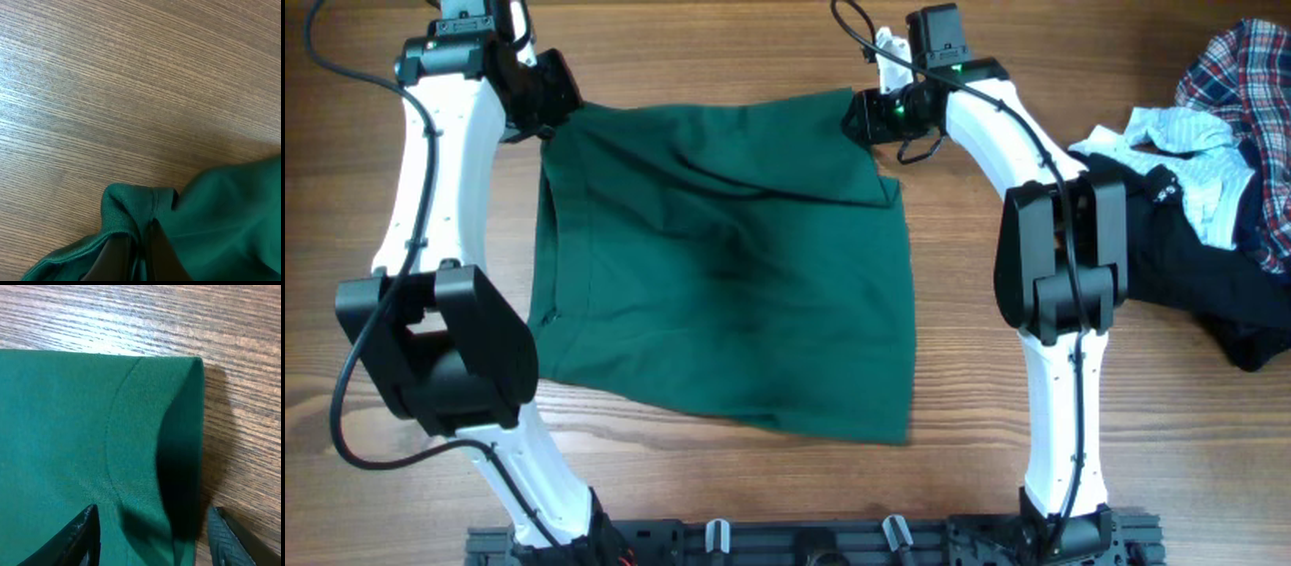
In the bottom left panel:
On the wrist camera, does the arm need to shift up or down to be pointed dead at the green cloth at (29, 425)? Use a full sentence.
In the camera picture, the vertical way to aim at the green cloth at (29, 425) is up.
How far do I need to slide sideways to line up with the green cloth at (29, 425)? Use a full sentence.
Measured sideways from the fingers, the position of the green cloth at (29, 425) is 0.068 m to the left.
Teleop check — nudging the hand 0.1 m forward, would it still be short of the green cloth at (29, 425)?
no
